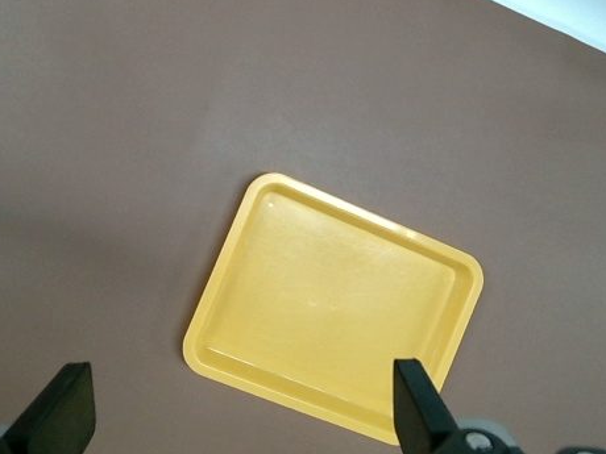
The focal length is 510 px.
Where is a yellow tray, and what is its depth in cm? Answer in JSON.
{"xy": [322, 292], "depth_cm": 66.1}
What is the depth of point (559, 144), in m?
0.701
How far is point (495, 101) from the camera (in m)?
0.688
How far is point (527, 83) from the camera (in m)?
0.693
